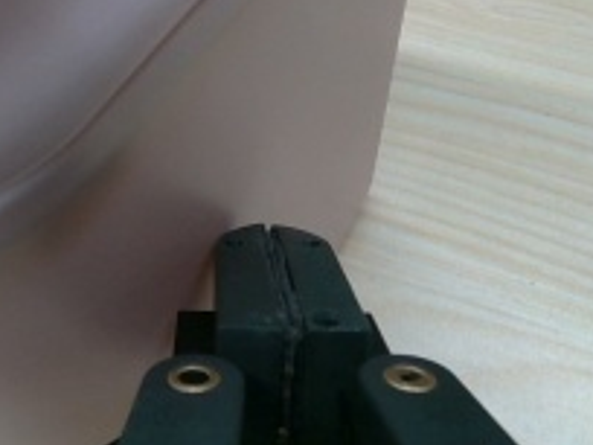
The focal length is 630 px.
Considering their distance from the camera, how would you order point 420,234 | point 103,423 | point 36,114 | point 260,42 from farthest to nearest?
point 420,234, point 103,423, point 260,42, point 36,114

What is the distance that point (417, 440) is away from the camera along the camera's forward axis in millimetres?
62

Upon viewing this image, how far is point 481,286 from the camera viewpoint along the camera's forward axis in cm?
19.7

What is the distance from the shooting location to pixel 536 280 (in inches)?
7.86

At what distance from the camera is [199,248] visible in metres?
0.100

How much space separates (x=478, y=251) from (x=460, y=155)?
43mm

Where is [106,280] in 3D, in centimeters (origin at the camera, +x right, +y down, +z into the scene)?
(-2.7, 0.8, 8.5)

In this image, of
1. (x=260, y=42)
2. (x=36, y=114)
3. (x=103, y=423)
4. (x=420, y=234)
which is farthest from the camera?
(x=420, y=234)

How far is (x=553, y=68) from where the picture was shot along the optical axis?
266 mm

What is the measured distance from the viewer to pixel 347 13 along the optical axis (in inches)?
4.26

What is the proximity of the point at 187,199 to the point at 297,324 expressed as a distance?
0.024 metres

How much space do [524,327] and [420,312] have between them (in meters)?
0.029

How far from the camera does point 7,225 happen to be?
66 millimetres

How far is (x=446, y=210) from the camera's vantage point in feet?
0.711

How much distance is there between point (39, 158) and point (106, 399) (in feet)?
0.187

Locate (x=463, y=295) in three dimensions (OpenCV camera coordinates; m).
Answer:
(0.049, 0.022, 0.196)

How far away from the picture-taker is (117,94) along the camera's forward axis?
0.227ft

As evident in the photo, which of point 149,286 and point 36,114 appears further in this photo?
point 149,286

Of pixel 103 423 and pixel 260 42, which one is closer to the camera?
pixel 260 42

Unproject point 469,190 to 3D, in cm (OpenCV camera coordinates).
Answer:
(5.7, -1.1, 22.3)

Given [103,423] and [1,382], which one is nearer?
[1,382]

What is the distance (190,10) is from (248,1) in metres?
0.011
